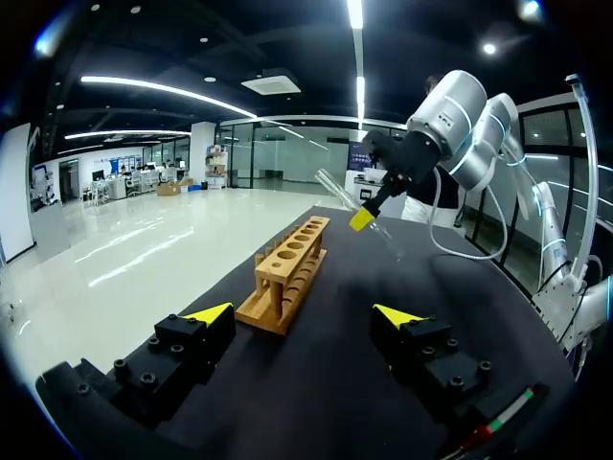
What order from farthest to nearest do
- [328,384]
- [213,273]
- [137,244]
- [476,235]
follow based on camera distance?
[476,235] > [137,244] > [213,273] > [328,384]

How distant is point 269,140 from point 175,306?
18.567 feet

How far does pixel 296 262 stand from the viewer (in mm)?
234

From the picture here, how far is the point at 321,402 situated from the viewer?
0.136m

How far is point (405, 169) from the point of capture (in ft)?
0.863

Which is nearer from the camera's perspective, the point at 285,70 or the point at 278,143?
the point at 285,70

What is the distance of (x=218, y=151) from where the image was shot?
559.1 cm

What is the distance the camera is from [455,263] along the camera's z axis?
0.445m

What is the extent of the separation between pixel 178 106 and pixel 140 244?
3971mm

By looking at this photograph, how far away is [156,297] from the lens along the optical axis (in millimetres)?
1275

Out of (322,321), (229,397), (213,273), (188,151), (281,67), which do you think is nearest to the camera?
(229,397)

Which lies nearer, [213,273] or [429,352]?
[429,352]

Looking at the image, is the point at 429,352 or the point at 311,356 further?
the point at 311,356

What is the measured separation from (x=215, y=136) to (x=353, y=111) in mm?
4493

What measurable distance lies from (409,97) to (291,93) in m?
2.594

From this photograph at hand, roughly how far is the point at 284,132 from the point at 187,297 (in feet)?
18.421

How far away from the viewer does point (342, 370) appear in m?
0.174

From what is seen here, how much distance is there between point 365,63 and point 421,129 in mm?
3341

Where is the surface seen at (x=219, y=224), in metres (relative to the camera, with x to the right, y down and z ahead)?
(-1.539, -0.153, 3.155)

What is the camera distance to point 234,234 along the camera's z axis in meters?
2.827

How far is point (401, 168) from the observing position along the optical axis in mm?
265

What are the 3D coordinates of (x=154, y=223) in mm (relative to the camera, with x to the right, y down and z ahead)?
(-2869, -184, 2882)

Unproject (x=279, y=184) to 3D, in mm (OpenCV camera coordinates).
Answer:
(-947, -1457, 5797)
